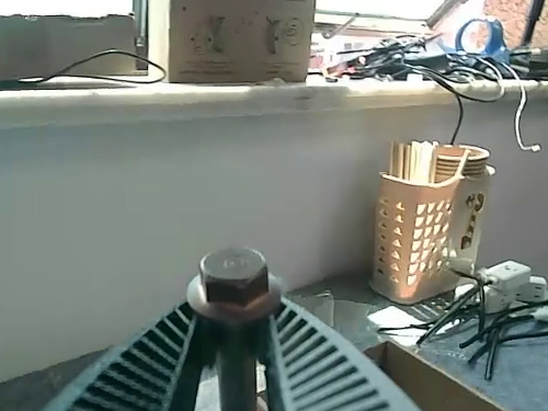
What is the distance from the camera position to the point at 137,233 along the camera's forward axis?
51.5 centimetres

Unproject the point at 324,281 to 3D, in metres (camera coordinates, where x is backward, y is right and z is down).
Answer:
(-0.694, 0.071, 0.106)

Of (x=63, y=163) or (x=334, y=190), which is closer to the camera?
(x=63, y=163)

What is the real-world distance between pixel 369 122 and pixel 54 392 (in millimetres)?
494

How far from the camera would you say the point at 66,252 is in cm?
47.6

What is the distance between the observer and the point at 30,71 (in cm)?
41.1

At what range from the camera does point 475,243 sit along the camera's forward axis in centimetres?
68.1

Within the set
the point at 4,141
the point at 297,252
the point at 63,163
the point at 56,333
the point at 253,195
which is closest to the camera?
the point at 4,141

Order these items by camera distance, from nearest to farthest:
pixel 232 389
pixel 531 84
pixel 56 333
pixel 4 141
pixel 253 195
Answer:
pixel 232 389
pixel 4 141
pixel 56 333
pixel 253 195
pixel 531 84

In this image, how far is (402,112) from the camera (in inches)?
27.75

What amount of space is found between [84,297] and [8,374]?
101mm

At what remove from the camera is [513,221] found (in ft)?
2.954

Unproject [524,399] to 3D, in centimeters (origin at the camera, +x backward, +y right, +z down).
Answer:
(-45.7, 22.7, 17.6)

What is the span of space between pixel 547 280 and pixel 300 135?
0.712 metres

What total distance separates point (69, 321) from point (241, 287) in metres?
0.451

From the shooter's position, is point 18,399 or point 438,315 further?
point 438,315

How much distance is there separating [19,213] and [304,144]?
13.10 inches

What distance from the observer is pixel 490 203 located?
33.16 inches

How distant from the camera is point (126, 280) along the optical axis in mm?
520

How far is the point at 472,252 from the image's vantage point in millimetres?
682

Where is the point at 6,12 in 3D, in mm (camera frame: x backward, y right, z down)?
(-389, -213, -154)

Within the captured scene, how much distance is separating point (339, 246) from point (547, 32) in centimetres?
111.4

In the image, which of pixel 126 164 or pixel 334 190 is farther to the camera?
pixel 334 190
